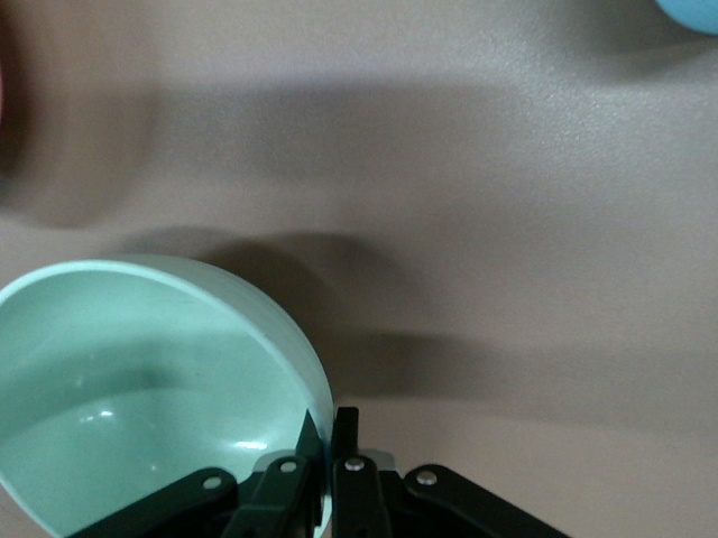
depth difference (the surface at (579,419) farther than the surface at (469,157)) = 2.6 cm
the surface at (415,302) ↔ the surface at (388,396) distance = 4.8 cm
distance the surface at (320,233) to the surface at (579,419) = 13.5 cm
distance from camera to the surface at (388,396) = 19.7 cm
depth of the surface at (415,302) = 18.0 cm
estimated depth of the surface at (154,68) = 16.6 cm
